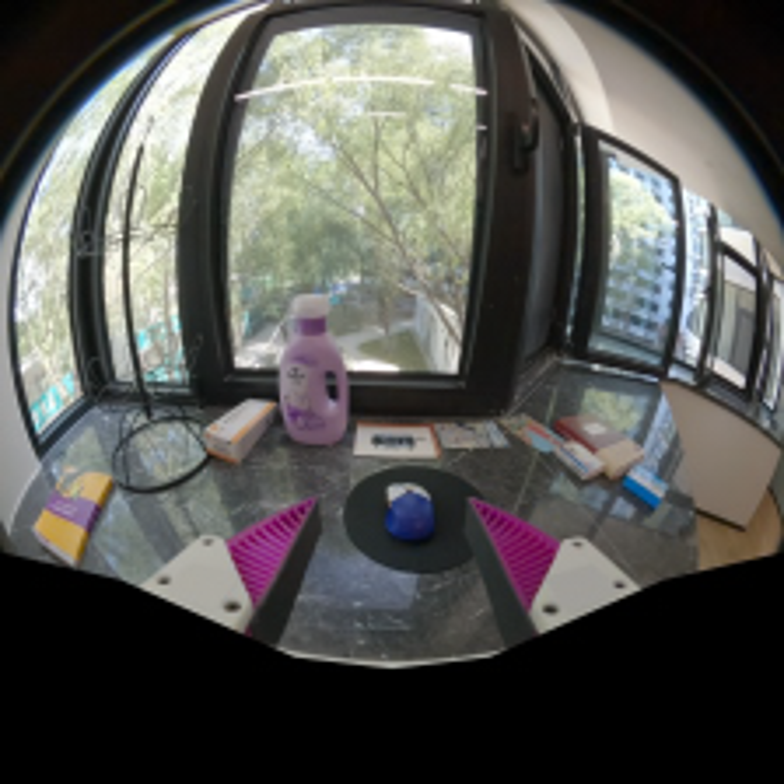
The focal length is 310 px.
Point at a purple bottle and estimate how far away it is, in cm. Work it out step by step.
Location: (309, 411)
Opposite edges: (281, 369), (344, 369)
Size in the image = 344 − 281 = 63 px
Real size ≈ 11.1 cm
Depth = focal length × real size ÷ size in the image = 310 × 11.1 ÷ 63 = 54.6 cm
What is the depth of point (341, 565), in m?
0.33
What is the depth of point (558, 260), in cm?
102.6
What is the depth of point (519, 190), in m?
0.46
